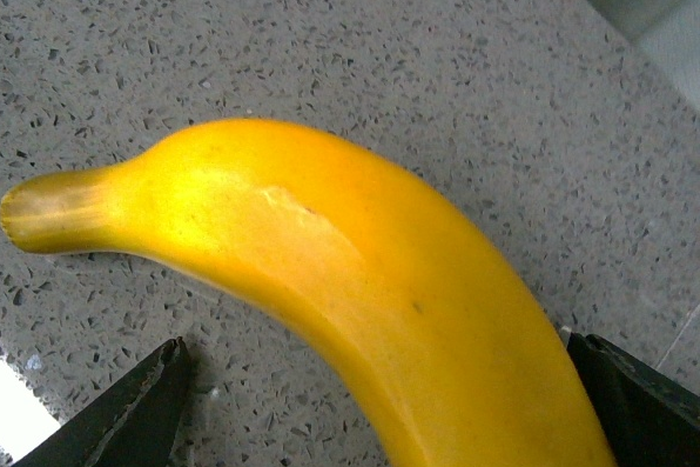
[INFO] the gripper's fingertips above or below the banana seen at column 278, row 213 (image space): below
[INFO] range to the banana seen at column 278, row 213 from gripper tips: 4 cm
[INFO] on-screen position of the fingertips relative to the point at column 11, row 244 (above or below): below
